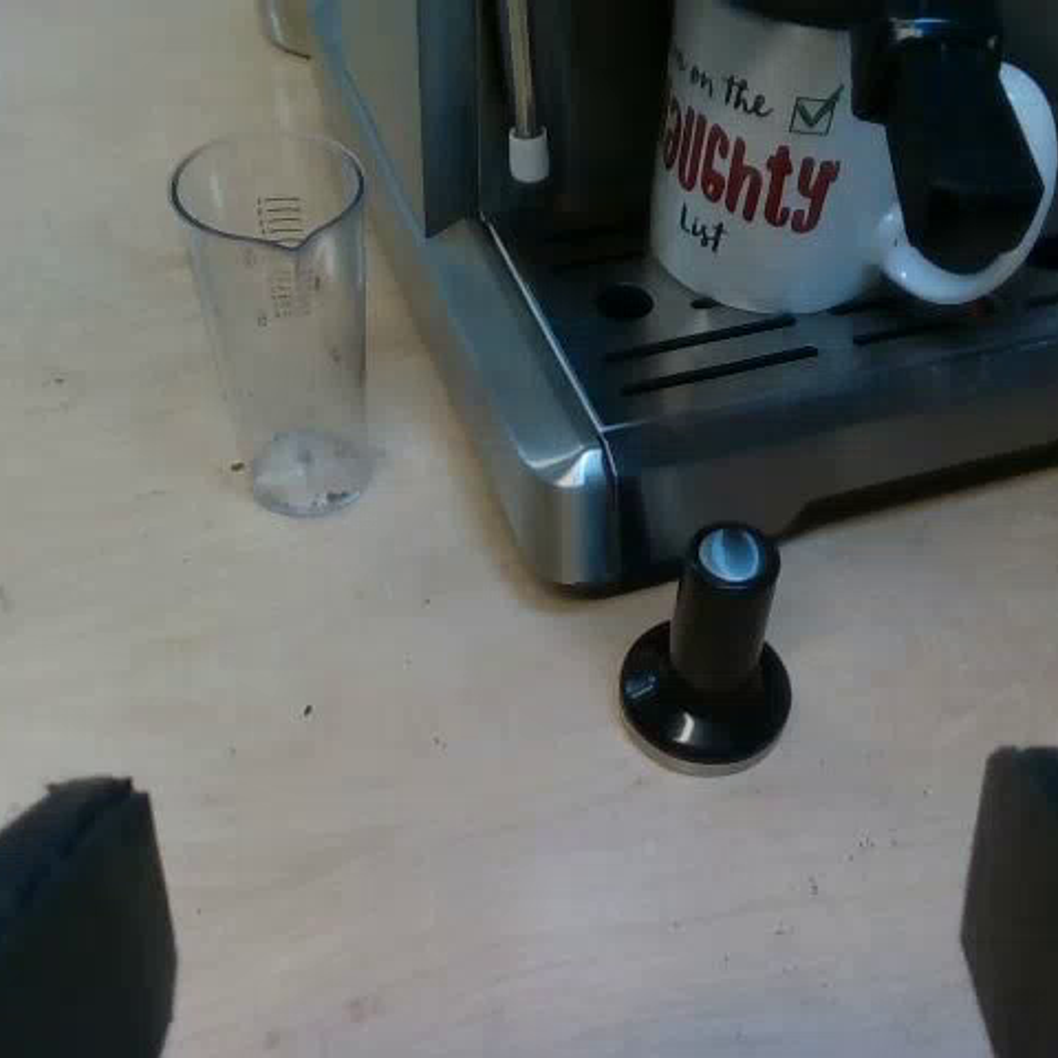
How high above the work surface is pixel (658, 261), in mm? Its height is 58 millimetres.
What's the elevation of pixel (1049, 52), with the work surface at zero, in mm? Its height is 83 millimetres.
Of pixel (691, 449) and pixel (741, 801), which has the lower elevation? Pixel (741, 801) is lower.
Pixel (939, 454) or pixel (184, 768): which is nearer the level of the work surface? Pixel (184, 768) is lower.
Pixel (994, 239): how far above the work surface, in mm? Its height is 183 millimetres.
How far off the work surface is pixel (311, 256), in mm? It's 105 millimetres up.
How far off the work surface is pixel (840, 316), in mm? Its height is 55 millimetres.
